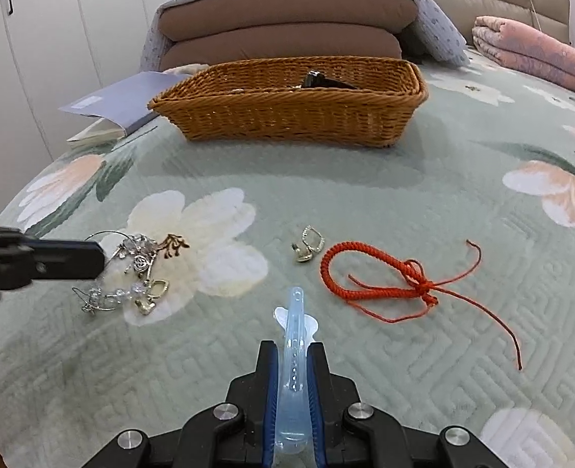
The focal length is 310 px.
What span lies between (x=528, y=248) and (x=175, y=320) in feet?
0.762

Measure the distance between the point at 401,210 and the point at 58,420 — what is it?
0.831 ft

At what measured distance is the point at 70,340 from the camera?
152mm

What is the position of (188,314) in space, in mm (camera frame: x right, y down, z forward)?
(-54, 43, 161)

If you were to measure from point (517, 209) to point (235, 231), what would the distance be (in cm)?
21.9

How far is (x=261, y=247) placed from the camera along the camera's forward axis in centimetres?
19.6

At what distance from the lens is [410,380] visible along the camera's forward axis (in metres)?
0.120

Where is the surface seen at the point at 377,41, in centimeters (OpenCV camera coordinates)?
(19.8, -44.2, 59.6)

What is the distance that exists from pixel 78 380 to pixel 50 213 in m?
0.232

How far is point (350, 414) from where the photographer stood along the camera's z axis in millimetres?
69

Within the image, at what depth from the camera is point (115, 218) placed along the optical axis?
242 mm

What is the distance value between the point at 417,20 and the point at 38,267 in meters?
0.815

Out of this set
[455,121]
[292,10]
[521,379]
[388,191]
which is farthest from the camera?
[292,10]

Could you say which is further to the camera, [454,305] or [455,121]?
[455,121]

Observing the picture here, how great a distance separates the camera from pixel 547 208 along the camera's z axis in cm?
20.1

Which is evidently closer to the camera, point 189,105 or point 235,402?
point 235,402

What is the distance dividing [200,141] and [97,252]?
0.221 metres

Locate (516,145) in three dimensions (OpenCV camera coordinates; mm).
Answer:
(270, -114, 291)

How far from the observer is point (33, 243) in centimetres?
11.7

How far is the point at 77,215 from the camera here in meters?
0.260

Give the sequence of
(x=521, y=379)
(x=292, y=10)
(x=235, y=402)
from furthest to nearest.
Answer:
(x=292, y=10) > (x=521, y=379) > (x=235, y=402)

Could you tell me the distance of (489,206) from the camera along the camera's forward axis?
0.207 m

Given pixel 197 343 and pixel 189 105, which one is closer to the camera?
pixel 197 343
